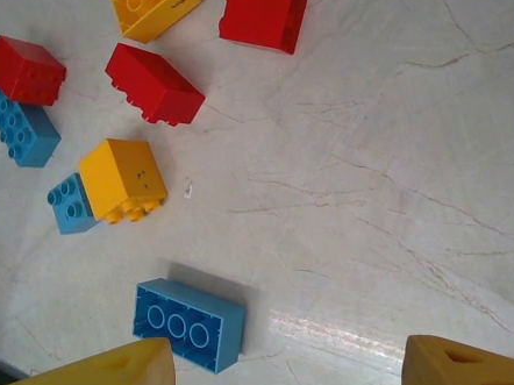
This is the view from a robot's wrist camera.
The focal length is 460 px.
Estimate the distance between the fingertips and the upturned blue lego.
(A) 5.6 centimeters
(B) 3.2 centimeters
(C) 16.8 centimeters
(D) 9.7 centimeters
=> C
